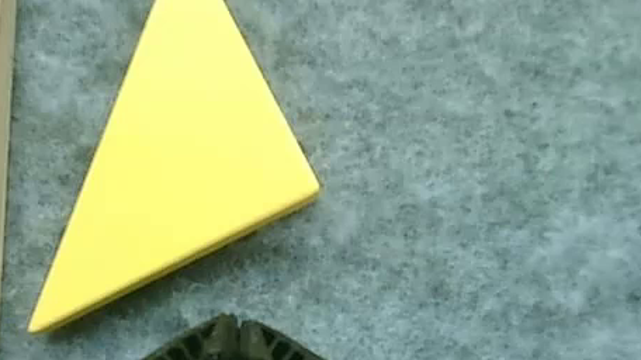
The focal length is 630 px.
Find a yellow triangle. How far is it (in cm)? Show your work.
Position in the image: (198, 161)
Edge pixels: (105, 131), (299, 207)
Apparent span = sqrt((299 - 105)^2 + (207 - 131)^2) = 208 px
Actual span: about 4.6 cm
Depth = focal length * actual span / apparent span = 630 * 4.6 / 208 = 13.9 cm
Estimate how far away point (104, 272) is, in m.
0.134
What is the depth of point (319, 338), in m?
0.140
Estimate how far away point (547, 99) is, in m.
0.148
